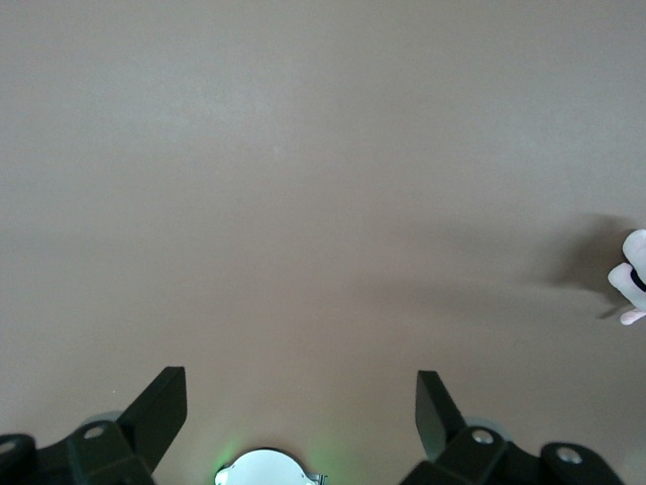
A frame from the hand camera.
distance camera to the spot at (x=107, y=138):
58.5 centimeters
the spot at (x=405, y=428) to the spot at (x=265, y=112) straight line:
56.0 centimeters
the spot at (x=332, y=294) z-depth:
62.0 centimeters
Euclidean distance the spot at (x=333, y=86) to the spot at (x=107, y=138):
34.8 centimeters
